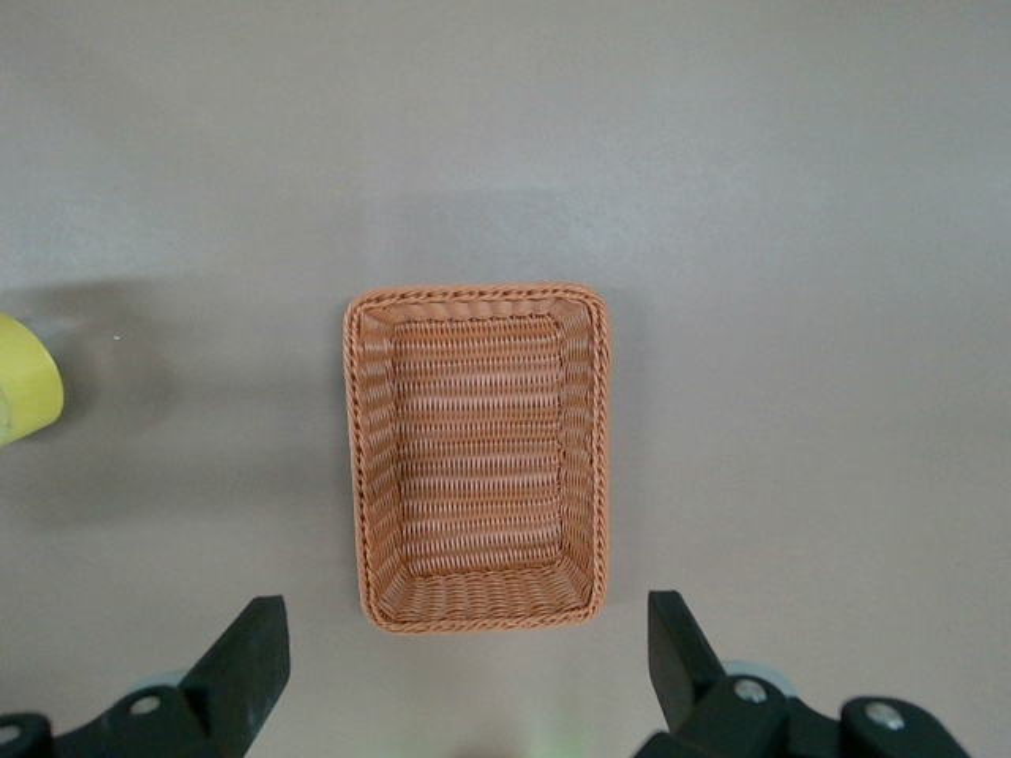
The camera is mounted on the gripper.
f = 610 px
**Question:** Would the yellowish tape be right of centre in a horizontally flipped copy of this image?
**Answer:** yes

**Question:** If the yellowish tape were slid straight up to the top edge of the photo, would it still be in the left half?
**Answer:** yes

